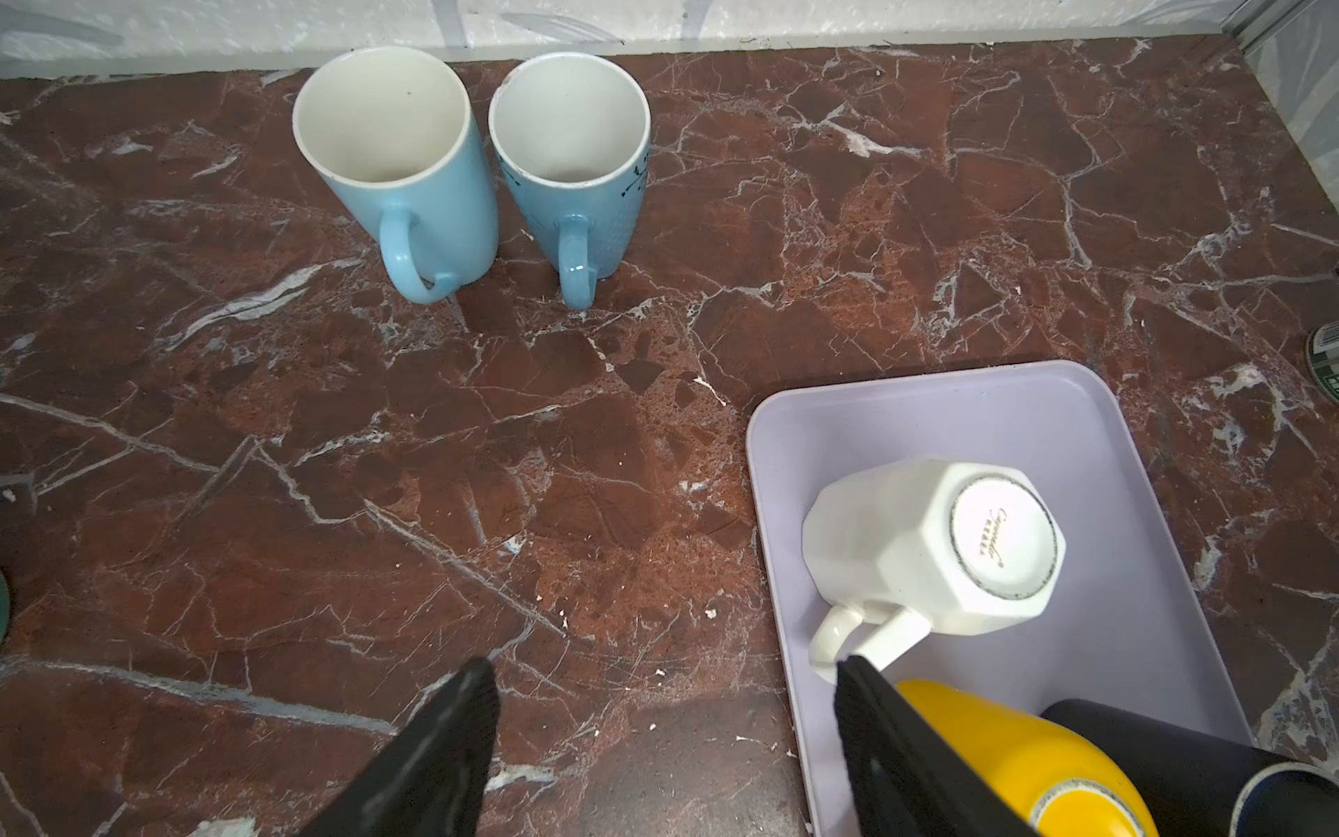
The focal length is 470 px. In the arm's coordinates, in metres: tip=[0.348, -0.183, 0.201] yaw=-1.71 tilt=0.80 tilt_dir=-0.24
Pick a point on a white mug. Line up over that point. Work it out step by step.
White mug: pixel (935, 543)
Spot straight below the gripper: (630, 624)
Error right in the image ≈ 0.119 m
Error up in the image ≈ 0.033 m
Image right, in the arm's axes = (cos(yaw), sin(yaw)) = (cos(-1.71), sin(-1.71)) = (-0.139, -0.990)
Image up, in the arm's axes = (-sin(yaw), cos(yaw)) = (0.990, -0.139)
Move = error right · image right + error up · image up = 0.119 · (-0.139, -0.990) + 0.033 · (0.990, -0.139) = (0.016, -0.122) m
Target = tip + move = (0.348, -0.183) + (0.016, -0.122) = (0.364, -0.305) m
Distance to move = √(0.016² + (-0.122)²) = 0.123 m
Lined up before the move (within 0.02 m)? 0.123 ≥ 0.02, so no
